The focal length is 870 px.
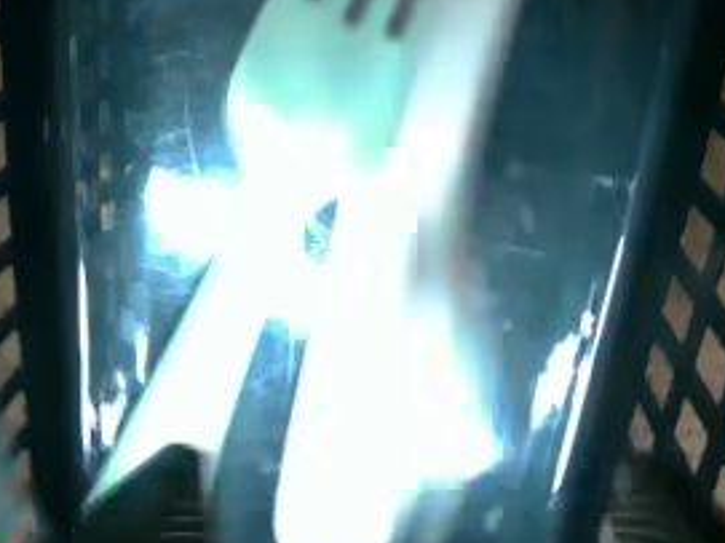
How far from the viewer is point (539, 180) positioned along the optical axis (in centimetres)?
14.2

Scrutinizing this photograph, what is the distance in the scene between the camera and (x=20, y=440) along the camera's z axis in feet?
0.490

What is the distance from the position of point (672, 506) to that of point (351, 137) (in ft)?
0.202

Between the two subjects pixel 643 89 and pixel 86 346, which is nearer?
pixel 643 89

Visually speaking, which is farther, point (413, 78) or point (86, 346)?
point (86, 346)

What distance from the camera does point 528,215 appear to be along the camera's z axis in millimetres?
144

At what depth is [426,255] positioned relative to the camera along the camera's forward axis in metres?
0.138

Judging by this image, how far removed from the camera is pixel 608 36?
13.2cm

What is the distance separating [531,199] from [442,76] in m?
0.031

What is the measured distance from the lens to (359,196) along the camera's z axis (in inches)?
4.82

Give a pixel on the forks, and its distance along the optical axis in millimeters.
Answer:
(362, 228), 126 millimeters

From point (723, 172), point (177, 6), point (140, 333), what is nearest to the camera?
point (723, 172)

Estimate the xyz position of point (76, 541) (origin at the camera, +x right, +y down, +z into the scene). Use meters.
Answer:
(-0.024, 0.023, 0.078)

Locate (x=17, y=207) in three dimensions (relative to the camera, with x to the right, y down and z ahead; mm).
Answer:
(-54, -10, 139)

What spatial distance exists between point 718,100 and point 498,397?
68 millimetres

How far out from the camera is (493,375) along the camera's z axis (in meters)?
0.158

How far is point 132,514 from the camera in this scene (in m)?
0.084

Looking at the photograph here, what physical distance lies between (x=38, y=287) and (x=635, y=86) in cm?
10.4
